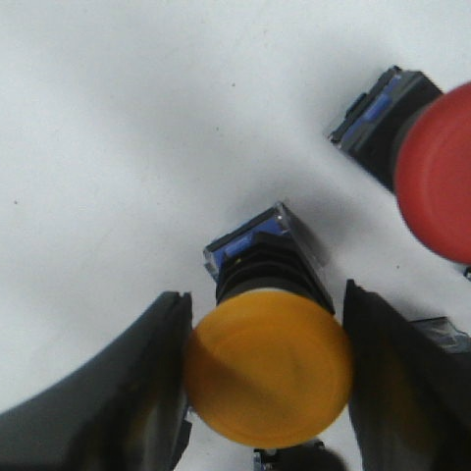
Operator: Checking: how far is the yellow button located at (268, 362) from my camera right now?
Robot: around 10.1 cm
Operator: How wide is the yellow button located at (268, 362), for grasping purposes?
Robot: around 3.6 cm
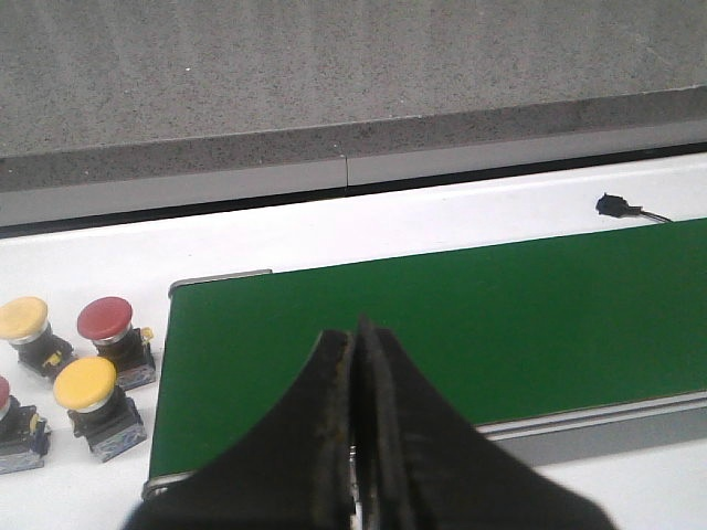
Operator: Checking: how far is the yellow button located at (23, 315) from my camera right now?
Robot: around 39.5 cm
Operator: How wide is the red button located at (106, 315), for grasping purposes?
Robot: around 3.7 cm
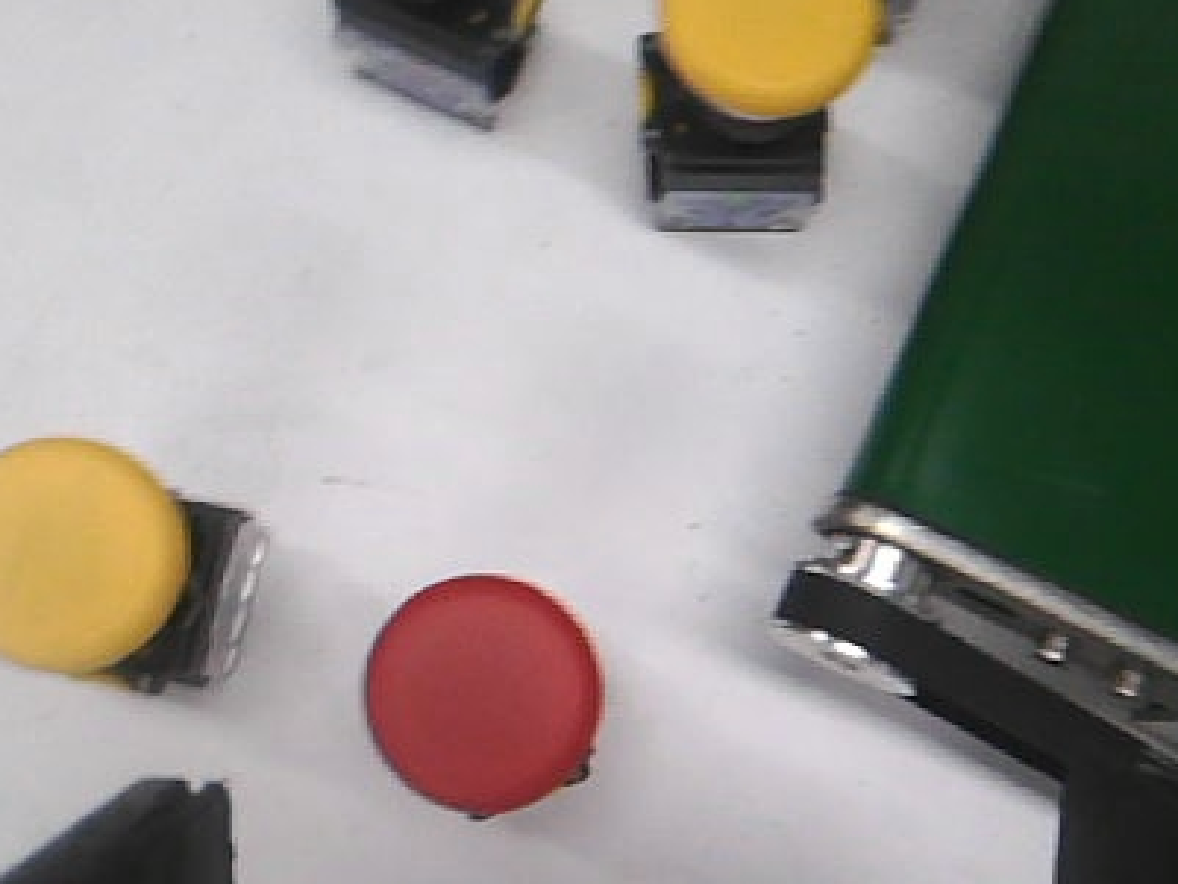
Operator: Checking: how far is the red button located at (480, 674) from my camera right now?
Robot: around 22.9 cm
